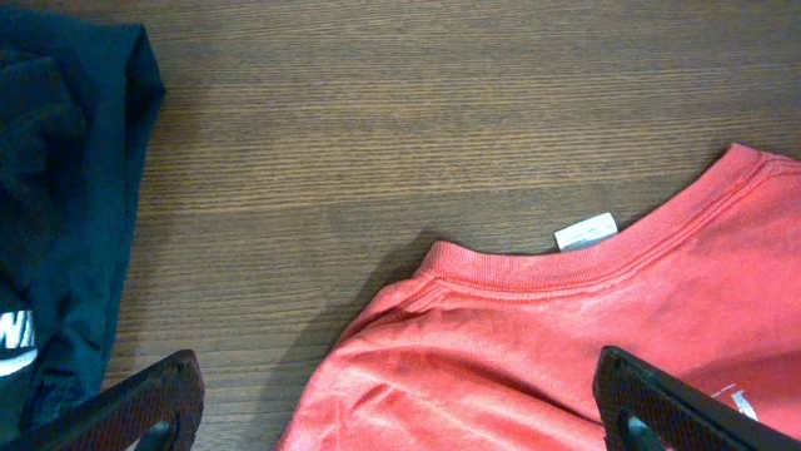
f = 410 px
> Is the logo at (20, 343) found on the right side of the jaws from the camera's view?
nope
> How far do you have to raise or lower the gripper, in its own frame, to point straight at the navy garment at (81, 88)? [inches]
2.0 in up
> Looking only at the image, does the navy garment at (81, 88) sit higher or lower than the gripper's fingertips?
higher
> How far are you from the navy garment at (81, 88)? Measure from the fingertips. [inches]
6.6 in
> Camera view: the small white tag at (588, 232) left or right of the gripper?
right
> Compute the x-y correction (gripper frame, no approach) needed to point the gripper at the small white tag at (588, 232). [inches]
4.0 in to the right; 1.0 in down
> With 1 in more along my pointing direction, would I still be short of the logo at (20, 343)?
yep
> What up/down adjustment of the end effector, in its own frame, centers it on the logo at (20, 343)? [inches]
1.6 in down
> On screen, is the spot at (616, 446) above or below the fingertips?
below
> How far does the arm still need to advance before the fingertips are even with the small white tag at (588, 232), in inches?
4.9 in
